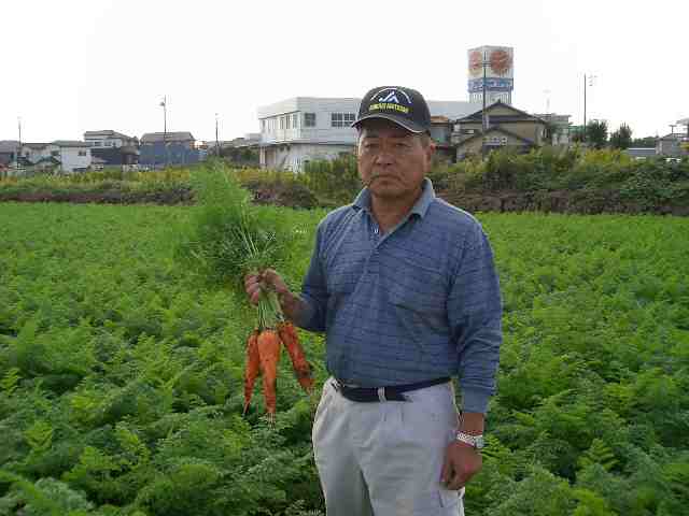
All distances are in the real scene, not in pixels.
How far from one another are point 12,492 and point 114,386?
2125 millimetres

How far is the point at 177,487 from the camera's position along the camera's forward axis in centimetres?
432

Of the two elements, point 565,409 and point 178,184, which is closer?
point 565,409

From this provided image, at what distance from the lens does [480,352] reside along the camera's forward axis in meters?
3.04

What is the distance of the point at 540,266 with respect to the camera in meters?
13.8

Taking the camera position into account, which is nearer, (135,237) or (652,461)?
(652,461)

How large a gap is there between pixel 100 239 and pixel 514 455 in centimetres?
1503

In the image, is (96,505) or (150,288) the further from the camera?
(150,288)

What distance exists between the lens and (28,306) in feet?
29.9

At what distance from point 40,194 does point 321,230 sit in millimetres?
44135

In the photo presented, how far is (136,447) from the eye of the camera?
4.62 metres

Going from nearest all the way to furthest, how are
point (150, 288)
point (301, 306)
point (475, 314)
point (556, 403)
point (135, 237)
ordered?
point (475, 314), point (301, 306), point (556, 403), point (150, 288), point (135, 237)

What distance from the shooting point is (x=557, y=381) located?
6395mm

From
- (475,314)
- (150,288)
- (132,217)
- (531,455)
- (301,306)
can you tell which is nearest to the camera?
(475,314)

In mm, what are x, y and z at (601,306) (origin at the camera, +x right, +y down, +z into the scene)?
(3386, 646, 9391)

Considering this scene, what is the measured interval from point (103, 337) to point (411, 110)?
5.20m

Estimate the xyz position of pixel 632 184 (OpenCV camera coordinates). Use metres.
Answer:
(12.20, -3.12, 30.17)

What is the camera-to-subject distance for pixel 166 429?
17.0 ft

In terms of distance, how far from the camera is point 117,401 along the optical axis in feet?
17.4

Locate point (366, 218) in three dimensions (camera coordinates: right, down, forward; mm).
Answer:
(105, -187, 3387)

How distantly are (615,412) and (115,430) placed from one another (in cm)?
391

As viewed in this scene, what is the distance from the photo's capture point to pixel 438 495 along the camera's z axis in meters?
3.08

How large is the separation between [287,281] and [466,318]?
1.54m
